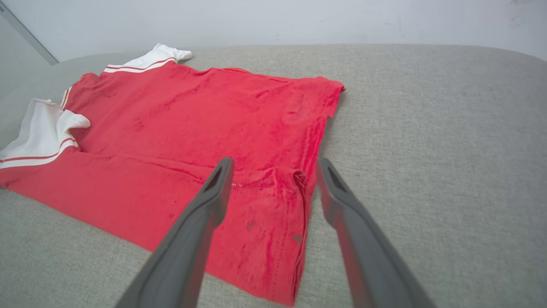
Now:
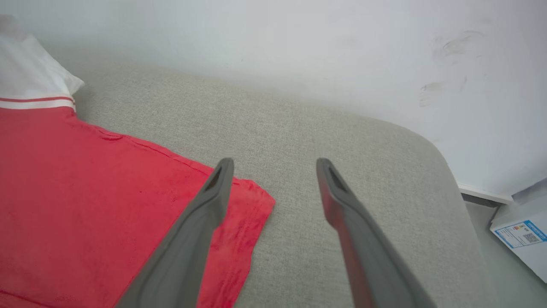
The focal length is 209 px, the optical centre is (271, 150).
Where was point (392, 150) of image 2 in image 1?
[488, 66]
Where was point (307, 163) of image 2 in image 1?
[385, 89]
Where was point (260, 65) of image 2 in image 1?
[311, 28]
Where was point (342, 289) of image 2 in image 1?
[458, 202]
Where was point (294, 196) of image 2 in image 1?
[376, 118]
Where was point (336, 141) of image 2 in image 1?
[414, 66]
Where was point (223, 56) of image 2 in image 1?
[273, 29]
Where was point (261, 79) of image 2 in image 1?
[314, 43]
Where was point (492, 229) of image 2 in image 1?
out of view
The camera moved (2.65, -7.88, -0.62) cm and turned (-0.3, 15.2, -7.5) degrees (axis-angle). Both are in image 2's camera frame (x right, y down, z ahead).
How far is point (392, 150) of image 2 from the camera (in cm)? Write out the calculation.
Match in image 1: (488, 66)
Lens distortion: too large to triangulate
Depth ≈ 33.4 cm
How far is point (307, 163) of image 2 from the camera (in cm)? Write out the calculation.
Match in image 1: (385, 89)
Lens distortion: small
Corrected for the turn = (385, 89) rotated by (0.3, -15.2, 7.5) degrees = (327, 105)
Disparity in y = 105 − 163 = -58 px
Pixels from centre = 105 − 150 = -45 px
Depth = (focal length × move down − pixels from centre × move ahead) / disparity = (209 × (-7.88) − (-45) × (-0.62)) / (-58) = (-1646.92 − 27.9) / (-58) = -1674.82 / (-58) = 28.9 cm
